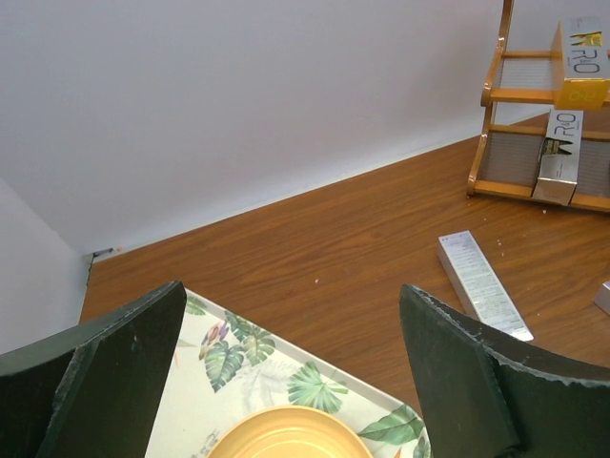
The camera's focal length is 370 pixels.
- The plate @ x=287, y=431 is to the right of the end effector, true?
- No
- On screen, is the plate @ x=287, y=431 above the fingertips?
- No
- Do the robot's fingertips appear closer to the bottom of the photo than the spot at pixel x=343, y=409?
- No
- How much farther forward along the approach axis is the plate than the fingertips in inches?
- 1.0 in
